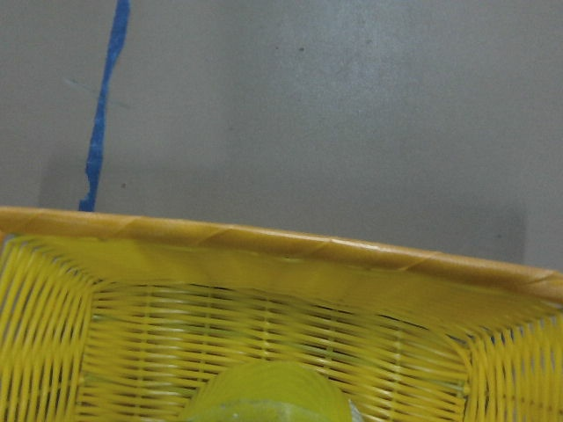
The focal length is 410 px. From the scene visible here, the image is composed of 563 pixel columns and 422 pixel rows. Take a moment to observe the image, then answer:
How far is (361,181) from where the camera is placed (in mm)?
245

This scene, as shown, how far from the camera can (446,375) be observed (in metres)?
0.22

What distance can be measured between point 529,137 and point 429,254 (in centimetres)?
12.8

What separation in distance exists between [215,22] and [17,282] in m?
0.19

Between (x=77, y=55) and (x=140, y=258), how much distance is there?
0.15 m

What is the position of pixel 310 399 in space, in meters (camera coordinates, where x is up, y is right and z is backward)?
(-0.091, 0.014, -0.195)

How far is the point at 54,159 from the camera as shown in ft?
0.83

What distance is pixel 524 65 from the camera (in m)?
0.25

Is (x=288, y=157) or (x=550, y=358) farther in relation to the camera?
(x=288, y=157)

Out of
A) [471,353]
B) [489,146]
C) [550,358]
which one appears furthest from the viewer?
[489,146]

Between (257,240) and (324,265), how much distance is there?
0.105 ft

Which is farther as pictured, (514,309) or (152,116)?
(152,116)

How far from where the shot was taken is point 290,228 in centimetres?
24.5

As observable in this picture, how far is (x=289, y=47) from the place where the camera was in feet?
0.83

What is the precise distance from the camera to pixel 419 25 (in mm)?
252

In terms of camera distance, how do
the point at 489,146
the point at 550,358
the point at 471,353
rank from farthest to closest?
the point at 489,146 > the point at 471,353 > the point at 550,358

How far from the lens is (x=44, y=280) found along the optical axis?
20.7 centimetres

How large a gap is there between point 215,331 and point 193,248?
0.232ft

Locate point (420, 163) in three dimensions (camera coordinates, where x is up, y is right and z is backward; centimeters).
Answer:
(2.8, 8.3, -24.4)

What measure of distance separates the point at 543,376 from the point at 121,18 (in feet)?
1.01

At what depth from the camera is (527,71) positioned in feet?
0.81

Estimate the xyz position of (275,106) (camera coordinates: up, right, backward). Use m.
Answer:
(0.064, -0.004, -0.251)
